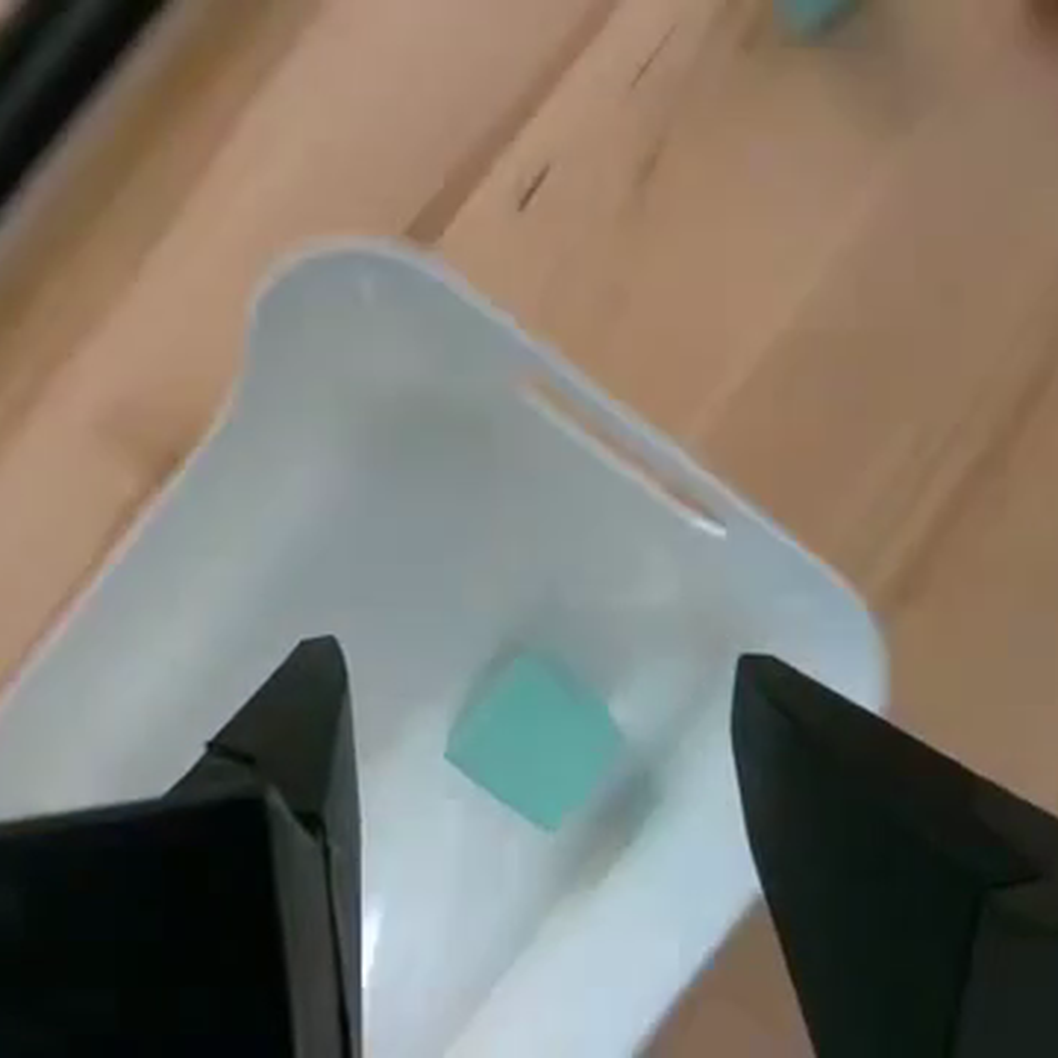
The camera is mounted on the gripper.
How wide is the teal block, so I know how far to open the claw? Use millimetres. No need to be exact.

40

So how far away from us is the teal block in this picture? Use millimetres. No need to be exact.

233

